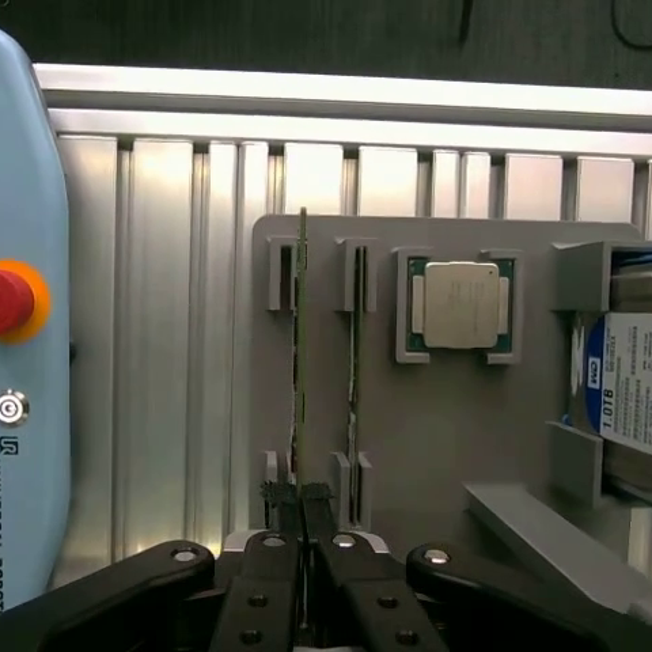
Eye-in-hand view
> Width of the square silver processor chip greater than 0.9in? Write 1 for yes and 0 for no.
1
